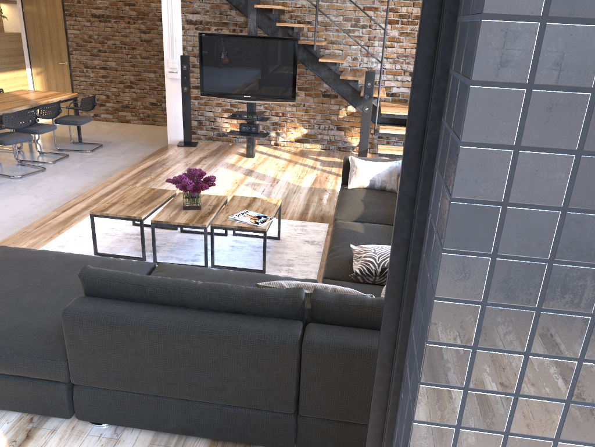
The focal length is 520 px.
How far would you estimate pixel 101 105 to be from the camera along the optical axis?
948cm

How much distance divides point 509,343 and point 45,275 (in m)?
2.72

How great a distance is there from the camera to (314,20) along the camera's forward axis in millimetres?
5918

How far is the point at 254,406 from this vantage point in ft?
6.87

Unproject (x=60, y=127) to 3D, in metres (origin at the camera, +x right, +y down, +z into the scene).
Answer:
(-4.10, -1.79, 8.91)

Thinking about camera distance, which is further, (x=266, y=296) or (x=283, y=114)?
(x=283, y=114)

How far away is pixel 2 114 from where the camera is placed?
5845mm

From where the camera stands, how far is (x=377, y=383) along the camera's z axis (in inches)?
29.1

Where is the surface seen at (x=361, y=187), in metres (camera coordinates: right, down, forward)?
(0.55, -0.38, 4.46)

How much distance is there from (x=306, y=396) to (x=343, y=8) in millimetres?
4970

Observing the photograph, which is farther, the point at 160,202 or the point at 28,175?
the point at 28,175

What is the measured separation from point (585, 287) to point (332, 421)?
175cm

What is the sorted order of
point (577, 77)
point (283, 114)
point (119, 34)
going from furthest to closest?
point (119, 34) > point (283, 114) > point (577, 77)

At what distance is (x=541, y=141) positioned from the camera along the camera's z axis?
1.41ft

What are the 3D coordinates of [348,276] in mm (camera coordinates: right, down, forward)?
(297, 258, 2972)

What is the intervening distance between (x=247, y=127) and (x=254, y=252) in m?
2.93

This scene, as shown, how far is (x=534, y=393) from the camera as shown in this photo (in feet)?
1.70

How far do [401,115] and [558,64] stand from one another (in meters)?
6.15

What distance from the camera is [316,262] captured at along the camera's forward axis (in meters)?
3.91

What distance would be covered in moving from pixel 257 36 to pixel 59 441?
16.5 feet

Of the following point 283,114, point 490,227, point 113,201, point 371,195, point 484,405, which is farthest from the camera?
point 283,114

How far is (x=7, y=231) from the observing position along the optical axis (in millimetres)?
4680

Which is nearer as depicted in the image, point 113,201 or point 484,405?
point 484,405
